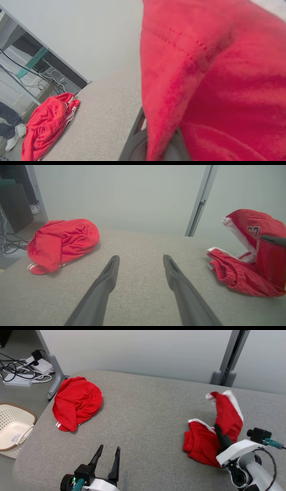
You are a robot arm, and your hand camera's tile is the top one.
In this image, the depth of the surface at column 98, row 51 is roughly 87.5 cm.
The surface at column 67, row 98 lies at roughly 56.2 cm from the camera.
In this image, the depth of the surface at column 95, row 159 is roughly 28.3 cm.
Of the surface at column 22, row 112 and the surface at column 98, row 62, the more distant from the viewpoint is the surface at column 22, row 112.
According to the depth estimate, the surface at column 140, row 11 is 64.8 cm from the camera.
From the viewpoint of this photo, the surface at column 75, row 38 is 86.0 cm away.
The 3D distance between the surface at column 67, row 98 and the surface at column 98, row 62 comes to 40.3 cm.
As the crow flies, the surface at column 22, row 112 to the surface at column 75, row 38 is 198.0 cm.
